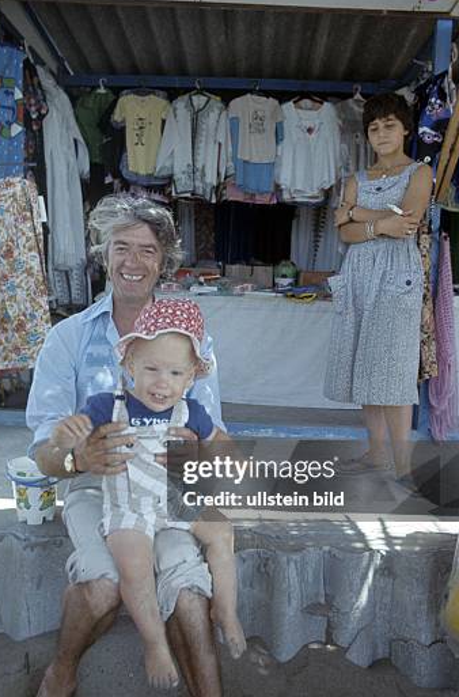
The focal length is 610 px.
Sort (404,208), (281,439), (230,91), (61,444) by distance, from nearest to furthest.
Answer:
(61,444), (404,208), (281,439), (230,91)

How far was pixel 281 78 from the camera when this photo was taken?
524cm

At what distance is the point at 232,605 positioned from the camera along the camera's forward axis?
1.52 m

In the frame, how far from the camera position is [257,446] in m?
2.92

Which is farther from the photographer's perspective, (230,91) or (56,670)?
(230,91)

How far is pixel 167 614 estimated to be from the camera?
1.48 meters

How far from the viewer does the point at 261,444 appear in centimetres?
291

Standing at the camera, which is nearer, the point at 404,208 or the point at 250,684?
the point at 250,684

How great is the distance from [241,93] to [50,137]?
1.75m

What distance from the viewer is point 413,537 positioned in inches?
84.1

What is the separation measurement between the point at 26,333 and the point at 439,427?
2.46m

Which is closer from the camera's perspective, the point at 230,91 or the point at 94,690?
the point at 94,690

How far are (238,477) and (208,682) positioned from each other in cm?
50

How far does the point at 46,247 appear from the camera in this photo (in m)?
4.94

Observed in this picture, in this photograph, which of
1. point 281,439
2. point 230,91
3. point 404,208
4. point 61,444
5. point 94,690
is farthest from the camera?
point 230,91

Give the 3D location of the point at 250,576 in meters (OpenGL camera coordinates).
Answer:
(0.07, -0.79, -2.11)

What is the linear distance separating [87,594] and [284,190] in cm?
411

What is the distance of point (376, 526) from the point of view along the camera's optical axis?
2.24m

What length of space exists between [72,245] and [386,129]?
2.98 m

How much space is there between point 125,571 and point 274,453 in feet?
3.56

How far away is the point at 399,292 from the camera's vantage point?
2.80 metres

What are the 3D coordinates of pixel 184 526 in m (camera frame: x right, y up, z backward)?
(-0.12, -0.46, -1.57)

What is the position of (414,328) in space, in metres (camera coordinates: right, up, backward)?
(0.87, 0.10, -2.86)
